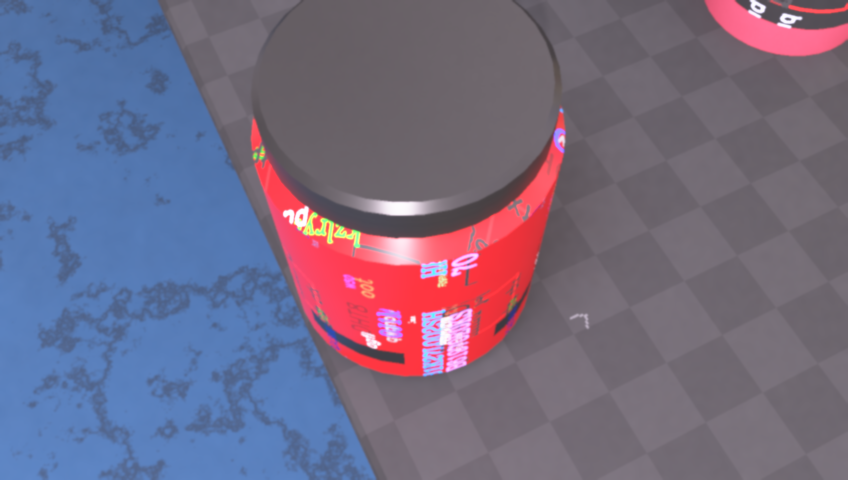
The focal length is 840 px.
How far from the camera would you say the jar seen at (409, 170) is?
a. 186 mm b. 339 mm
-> a. 186 mm
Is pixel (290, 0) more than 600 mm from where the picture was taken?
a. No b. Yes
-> a. No
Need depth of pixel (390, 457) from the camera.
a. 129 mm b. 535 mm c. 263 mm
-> c. 263 mm
